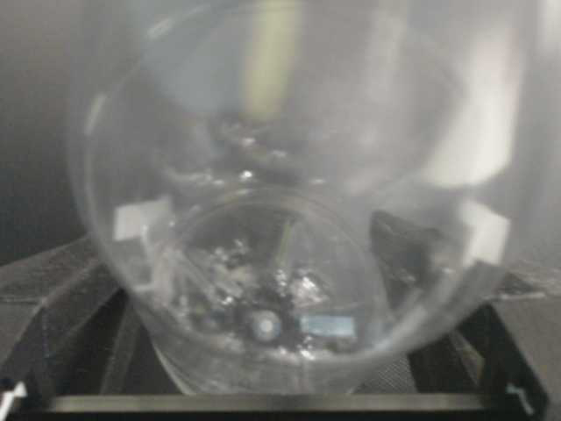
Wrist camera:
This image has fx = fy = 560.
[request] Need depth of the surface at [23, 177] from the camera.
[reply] Approx. 0.210 m
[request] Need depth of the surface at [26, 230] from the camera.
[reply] Approx. 0.199 m
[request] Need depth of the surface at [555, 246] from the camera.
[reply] Approx. 0.238 m
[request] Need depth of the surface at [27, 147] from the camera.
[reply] Approx. 0.217 m
